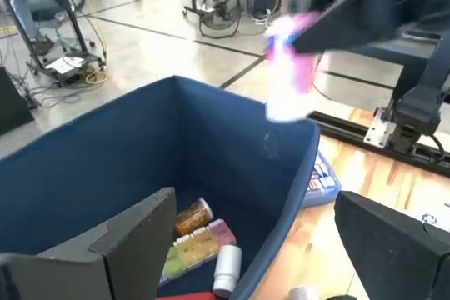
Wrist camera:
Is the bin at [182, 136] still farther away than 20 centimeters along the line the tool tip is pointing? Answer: Yes.
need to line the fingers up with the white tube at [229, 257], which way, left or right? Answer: left
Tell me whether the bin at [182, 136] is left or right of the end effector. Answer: left
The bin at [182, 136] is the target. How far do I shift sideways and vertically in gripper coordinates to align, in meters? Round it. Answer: left: 0.10, down: 0.09
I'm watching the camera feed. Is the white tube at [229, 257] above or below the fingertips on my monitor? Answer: Below.
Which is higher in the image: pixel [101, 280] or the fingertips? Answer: The fingertips.
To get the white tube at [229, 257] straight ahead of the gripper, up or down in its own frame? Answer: down
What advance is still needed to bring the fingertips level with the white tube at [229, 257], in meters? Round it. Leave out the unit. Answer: 0.25
